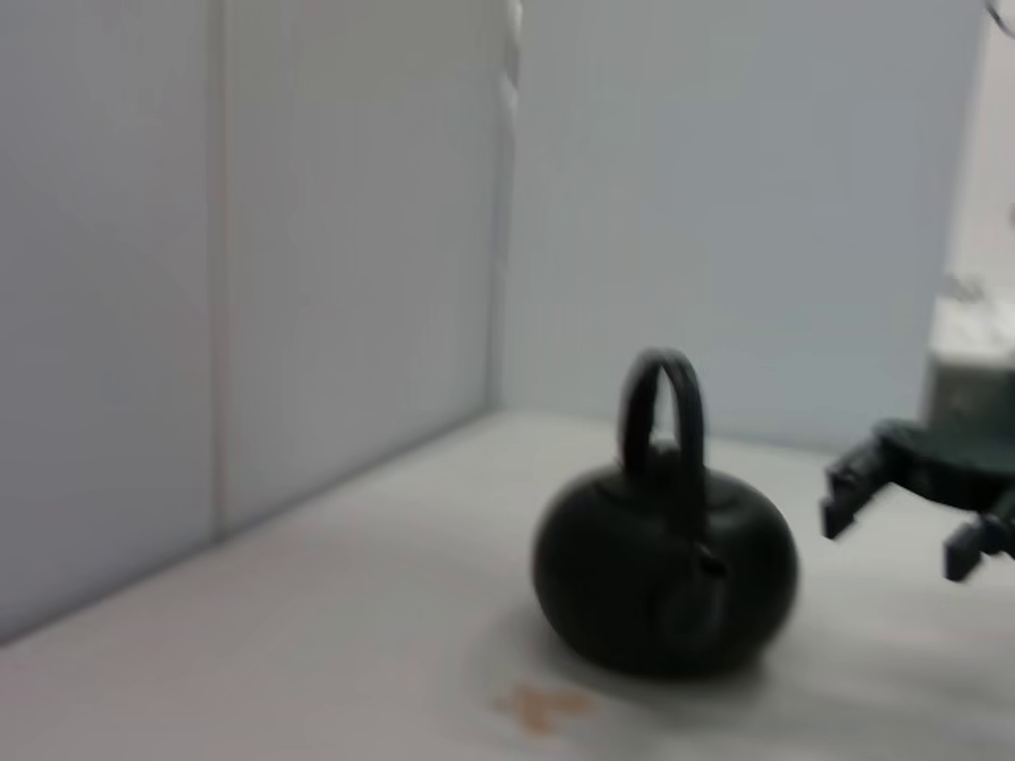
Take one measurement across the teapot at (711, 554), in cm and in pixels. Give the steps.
Real span ~ 11.4 cm
Edge pixels: (582, 477), (791, 602)
Apparent span = sqrt((791 - 582)**2 + (602 - 477)**2) = 244 px
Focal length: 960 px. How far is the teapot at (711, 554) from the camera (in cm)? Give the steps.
Distance from the camera = focal length * real span / apparent span = 960 * 11.4 / 244 = 44.9 cm
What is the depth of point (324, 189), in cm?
67.1
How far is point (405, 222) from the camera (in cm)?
77.4
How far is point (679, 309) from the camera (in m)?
0.882
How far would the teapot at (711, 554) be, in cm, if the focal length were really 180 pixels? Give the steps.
Distance from the camera = focal length * real span / apparent span = 180 * 11.4 / 244 = 8.4 cm
